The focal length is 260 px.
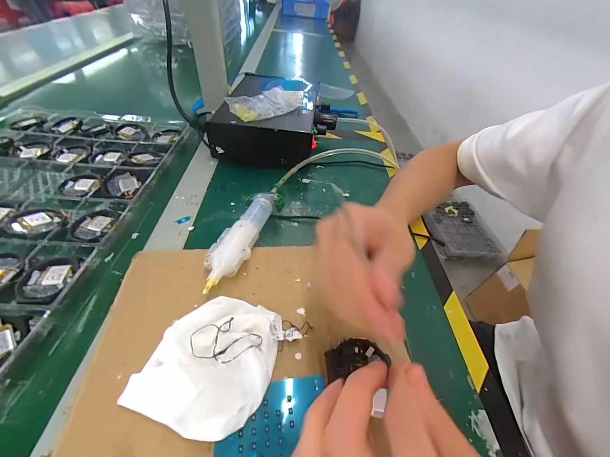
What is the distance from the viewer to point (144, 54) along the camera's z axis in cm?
95.2

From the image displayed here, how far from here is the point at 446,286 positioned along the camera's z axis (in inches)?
11.25

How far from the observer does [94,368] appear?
0.630ft

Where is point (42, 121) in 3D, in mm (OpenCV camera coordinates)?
(-443, -180, 433)

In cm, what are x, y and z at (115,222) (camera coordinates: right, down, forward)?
(-22.0, -0.7, 29.8)

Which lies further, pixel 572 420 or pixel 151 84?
pixel 151 84

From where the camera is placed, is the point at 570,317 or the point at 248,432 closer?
the point at 248,432

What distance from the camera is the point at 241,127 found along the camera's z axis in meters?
0.369

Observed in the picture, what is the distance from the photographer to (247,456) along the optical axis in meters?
0.165

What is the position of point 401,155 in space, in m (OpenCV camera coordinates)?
(0.742, -0.561, 1.969)

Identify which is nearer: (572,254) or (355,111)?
(572,254)

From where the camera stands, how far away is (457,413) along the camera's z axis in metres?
0.202

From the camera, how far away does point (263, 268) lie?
267mm

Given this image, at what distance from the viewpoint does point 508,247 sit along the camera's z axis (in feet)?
4.350

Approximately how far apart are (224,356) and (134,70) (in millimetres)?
1251

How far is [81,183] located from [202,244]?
8.11 inches

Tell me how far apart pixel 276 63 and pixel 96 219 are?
94.0cm

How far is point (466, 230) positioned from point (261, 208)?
56.97 inches

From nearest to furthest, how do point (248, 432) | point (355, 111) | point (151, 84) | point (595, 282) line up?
point (248, 432) < point (595, 282) < point (355, 111) < point (151, 84)

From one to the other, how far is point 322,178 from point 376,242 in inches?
9.46

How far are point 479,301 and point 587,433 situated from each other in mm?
948

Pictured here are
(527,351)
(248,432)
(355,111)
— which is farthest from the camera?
(355,111)

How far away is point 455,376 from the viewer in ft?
0.726
